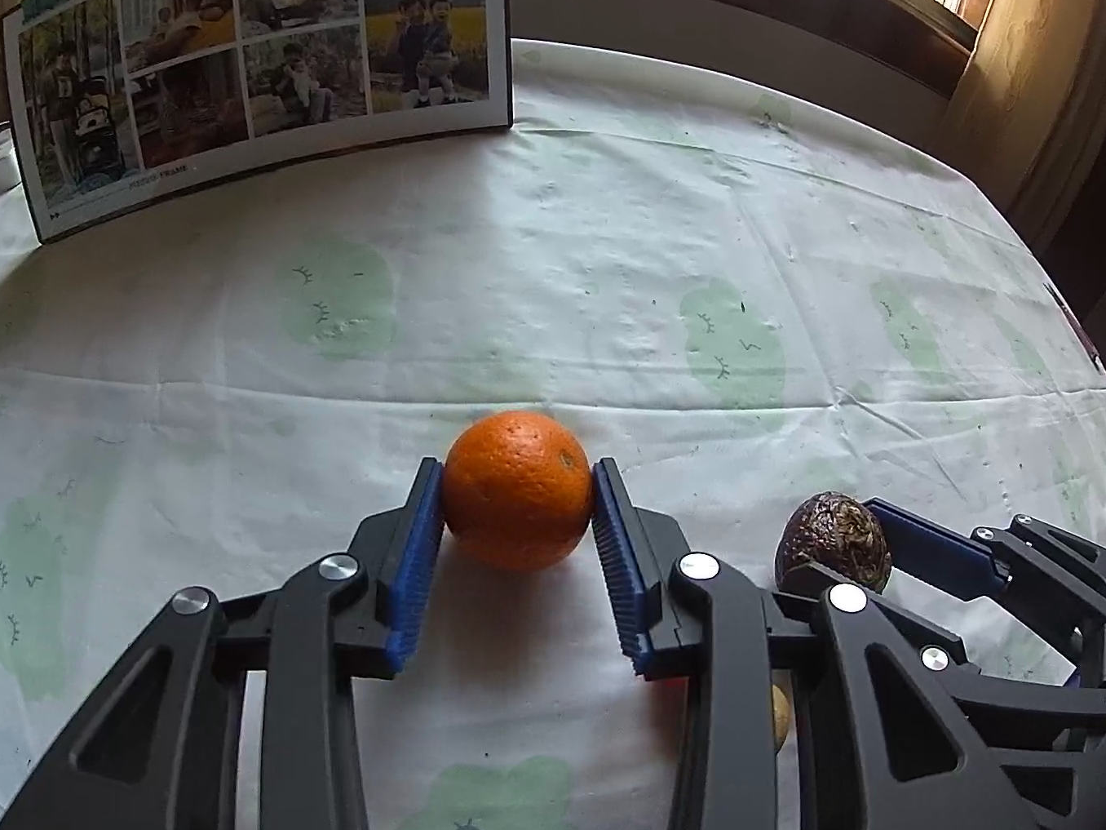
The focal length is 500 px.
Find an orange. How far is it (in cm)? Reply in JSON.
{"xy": [517, 501], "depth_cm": 10.5}
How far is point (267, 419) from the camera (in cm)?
14.3
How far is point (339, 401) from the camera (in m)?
0.151
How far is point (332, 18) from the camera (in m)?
0.205
